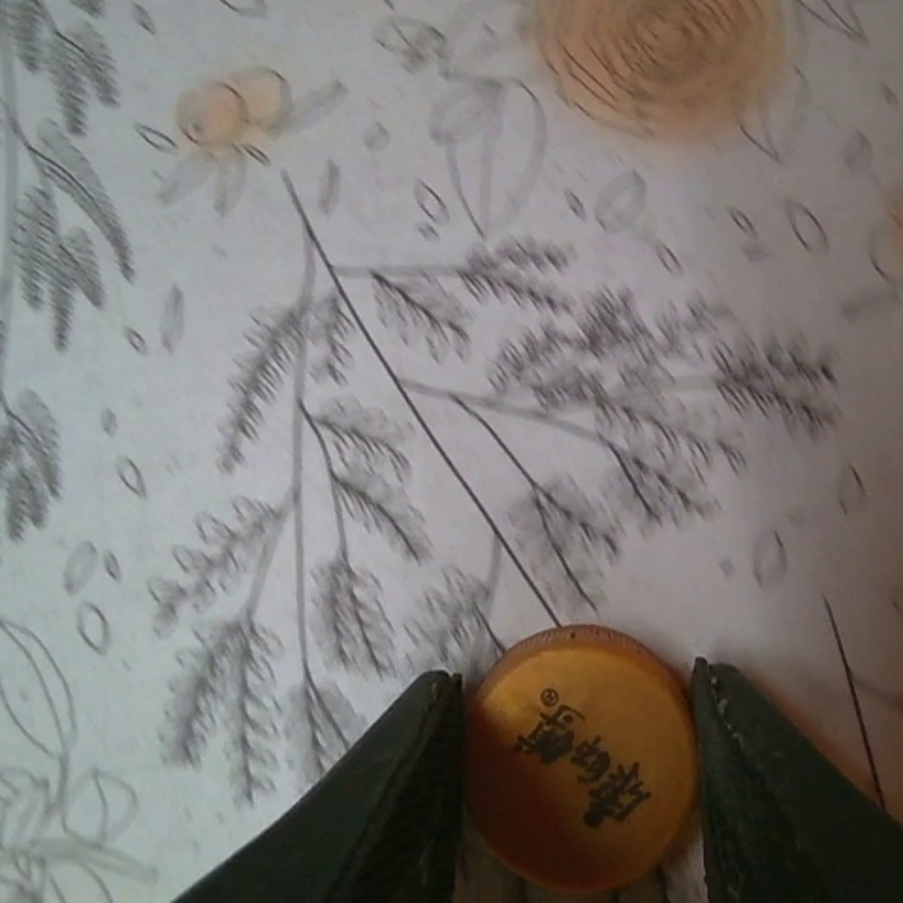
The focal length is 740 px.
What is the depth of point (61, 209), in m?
0.111
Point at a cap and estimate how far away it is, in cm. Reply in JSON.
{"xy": [580, 725], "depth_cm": 8.9}
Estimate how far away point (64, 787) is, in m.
0.097
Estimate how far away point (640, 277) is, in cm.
10.8
